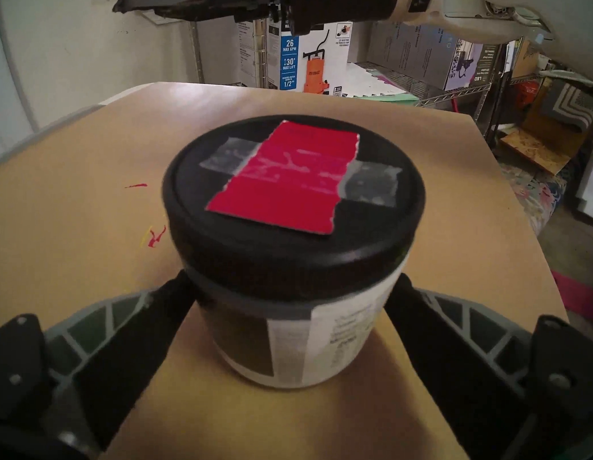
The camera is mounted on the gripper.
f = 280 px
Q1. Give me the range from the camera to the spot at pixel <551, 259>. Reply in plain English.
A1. In camera coordinates, the spot at pixel <551, 259> has a depth of 118.1 centimetres.

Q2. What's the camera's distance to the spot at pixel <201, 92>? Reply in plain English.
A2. Seen from the camera, the spot at pixel <201, 92> lies at a depth of 35.6 centimetres.

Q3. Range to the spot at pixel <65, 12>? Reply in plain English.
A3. The distance from the camera to the spot at pixel <65, 12> is 54.7 centimetres.

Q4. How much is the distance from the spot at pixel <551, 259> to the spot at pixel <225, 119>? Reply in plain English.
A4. The spot at pixel <551, 259> and the spot at pixel <225, 119> are 160.9 centimetres apart.

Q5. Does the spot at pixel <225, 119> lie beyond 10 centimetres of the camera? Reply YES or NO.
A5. YES

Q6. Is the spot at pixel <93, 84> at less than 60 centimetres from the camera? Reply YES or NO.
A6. NO

